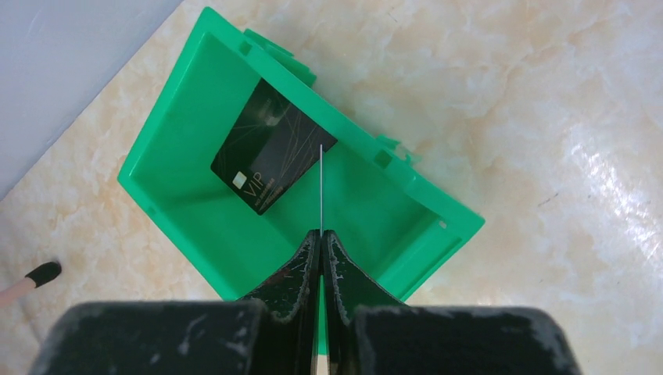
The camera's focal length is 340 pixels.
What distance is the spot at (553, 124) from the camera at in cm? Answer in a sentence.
Looking through the camera, the spot at (553, 124) is about 18.9cm away.
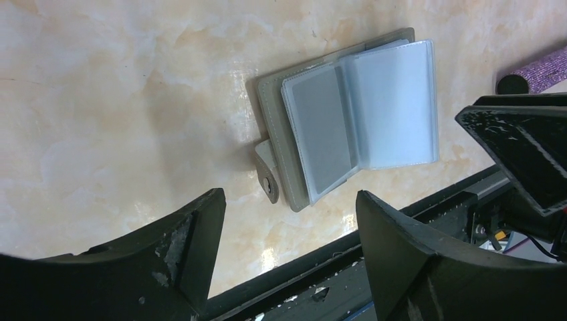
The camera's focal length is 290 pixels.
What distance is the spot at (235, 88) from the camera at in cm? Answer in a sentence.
Looking through the camera, the spot at (235, 88) is about 18.7cm away.
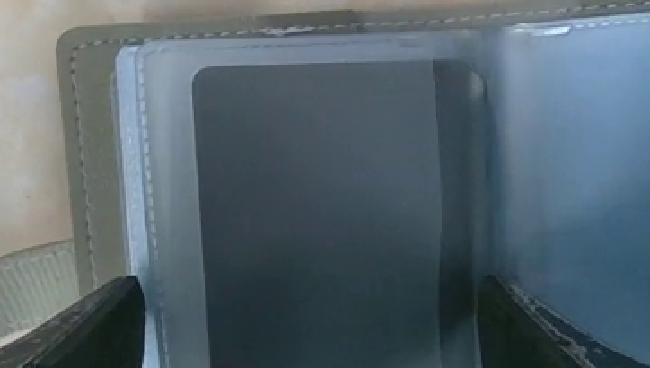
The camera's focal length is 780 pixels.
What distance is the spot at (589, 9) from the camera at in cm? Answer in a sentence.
Looking through the camera, the spot at (589, 9) is about 13.8cm away.
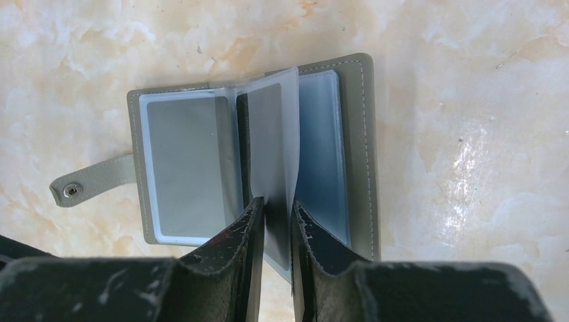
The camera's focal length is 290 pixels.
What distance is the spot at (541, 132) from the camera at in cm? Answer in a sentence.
Looking through the camera, the spot at (541, 132) is about 13.3cm away.
